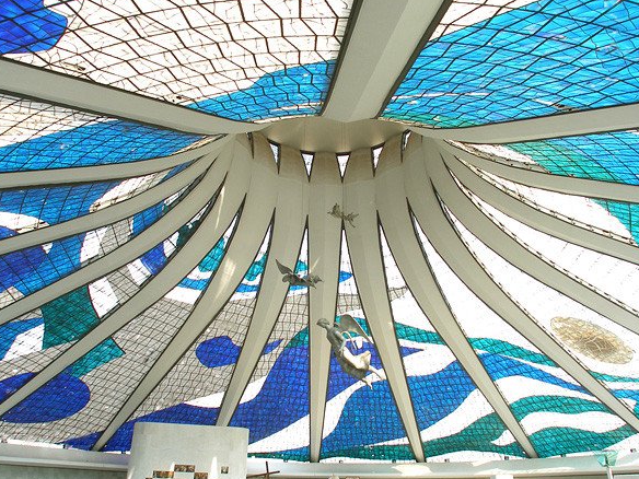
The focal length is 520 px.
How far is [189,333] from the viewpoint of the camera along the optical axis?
88.4ft

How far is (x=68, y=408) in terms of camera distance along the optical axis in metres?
27.1

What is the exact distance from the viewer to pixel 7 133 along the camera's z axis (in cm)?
1389

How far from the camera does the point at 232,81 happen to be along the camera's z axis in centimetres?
1414

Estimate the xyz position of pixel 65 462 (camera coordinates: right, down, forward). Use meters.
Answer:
(-14.29, 12.52, 28.78)

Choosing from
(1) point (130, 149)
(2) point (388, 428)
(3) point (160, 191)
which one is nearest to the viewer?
(1) point (130, 149)

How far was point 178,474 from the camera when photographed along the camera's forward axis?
25.9m

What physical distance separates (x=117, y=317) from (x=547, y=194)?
19.3m

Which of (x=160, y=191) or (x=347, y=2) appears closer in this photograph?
(x=347, y=2)

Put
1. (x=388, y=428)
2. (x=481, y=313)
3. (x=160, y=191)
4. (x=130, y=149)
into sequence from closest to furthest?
(x=130, y=149) → (x=160, y=191) → (x=481, y=313) → (x=388, y=428)

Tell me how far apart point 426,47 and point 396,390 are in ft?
74.7

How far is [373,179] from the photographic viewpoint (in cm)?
2810

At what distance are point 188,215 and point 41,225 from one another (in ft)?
20.2

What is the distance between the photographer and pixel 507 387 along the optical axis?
2828 centimetres

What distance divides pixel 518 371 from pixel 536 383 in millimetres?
1140

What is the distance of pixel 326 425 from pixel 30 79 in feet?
89.4

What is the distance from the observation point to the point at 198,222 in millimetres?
24094

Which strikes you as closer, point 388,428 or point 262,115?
point 262,115

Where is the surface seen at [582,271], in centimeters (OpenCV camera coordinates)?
(1095, 136, 2180)

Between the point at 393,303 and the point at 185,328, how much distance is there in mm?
11015

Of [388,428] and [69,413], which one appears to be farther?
[388,428]

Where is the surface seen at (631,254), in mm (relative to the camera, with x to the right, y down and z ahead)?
(11460, 558, 19263)

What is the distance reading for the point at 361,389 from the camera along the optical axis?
31213 millimetres
